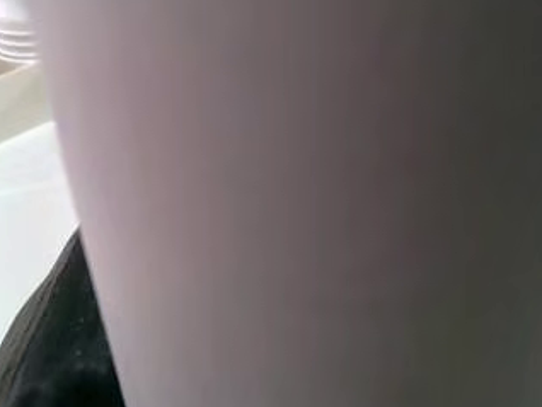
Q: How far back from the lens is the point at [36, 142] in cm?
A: about 33.2 cm
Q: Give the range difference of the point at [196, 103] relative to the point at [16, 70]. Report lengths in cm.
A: about -26.8 cm
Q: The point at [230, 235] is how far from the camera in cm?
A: about 5.6 cm
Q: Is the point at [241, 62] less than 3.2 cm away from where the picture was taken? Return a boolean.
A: false
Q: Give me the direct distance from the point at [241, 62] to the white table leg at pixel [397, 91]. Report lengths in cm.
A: about 1.1 cm
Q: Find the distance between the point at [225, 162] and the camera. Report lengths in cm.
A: about 5.2 cm
